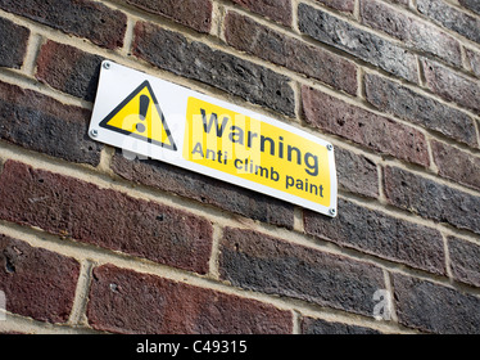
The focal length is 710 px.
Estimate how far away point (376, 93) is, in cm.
91.3
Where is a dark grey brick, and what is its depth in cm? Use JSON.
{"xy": [298, 271], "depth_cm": 76.2}
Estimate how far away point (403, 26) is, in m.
0.99
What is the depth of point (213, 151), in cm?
76.2
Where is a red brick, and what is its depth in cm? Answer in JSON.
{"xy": [102, 217], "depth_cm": 69.9}
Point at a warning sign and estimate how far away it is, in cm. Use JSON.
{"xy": [213, 139], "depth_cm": 76.7}
